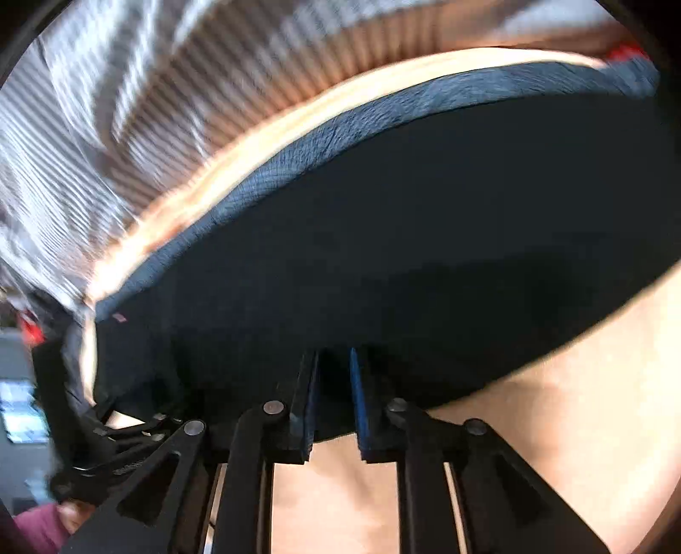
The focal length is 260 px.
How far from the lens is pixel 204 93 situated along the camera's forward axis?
0.150 metres

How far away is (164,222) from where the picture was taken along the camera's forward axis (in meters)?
0.299

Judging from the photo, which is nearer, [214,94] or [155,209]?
[214,94]

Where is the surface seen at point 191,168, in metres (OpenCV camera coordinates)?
(-0.157, -0.136, 0.232)

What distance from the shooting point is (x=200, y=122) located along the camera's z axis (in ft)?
0.586

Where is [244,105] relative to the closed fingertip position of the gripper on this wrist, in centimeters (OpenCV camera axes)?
(-8.0, -19.9, 4.5)

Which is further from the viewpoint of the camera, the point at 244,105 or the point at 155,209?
the point at 155,209

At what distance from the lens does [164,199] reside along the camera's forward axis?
267 millimetres

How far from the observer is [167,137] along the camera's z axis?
0.597ft

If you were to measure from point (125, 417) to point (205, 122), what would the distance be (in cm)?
27.7

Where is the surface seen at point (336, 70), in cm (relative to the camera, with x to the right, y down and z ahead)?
(0.0, -17.8, 15.3)

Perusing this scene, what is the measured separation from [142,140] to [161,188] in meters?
0.080

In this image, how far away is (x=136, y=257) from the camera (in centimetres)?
34.3

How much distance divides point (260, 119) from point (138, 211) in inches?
8.43

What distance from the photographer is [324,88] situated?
172 mm

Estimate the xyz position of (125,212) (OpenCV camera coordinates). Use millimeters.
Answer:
(-289, -112, 263)

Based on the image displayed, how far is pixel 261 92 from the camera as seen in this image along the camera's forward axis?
166 millimetres

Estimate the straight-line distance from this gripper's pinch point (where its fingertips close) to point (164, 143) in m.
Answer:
0.258

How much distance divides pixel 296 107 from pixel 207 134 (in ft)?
0.288

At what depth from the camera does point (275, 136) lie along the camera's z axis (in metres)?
0.207

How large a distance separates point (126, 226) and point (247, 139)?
0.782ft
